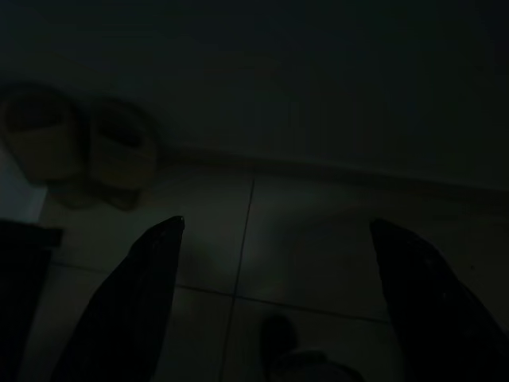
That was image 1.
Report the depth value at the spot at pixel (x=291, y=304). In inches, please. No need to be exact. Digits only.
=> 24
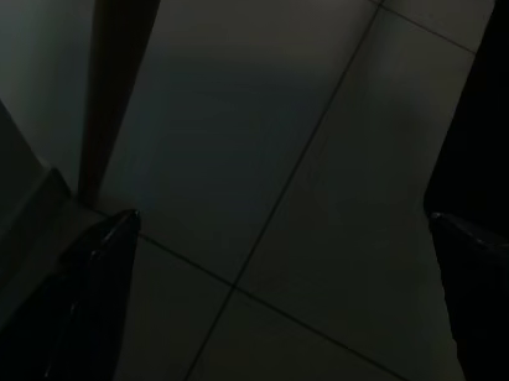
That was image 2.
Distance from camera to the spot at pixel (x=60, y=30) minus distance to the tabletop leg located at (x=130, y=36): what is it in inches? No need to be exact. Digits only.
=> 17
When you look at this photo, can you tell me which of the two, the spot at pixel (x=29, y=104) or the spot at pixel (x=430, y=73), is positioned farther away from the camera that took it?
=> spot at pixel (x=430, y=73)
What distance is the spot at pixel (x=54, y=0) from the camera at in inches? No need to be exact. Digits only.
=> 32
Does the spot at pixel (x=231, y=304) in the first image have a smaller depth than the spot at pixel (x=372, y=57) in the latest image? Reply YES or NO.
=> YES
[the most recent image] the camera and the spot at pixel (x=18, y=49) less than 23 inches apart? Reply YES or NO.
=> NO
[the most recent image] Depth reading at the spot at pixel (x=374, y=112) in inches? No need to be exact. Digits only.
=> 33
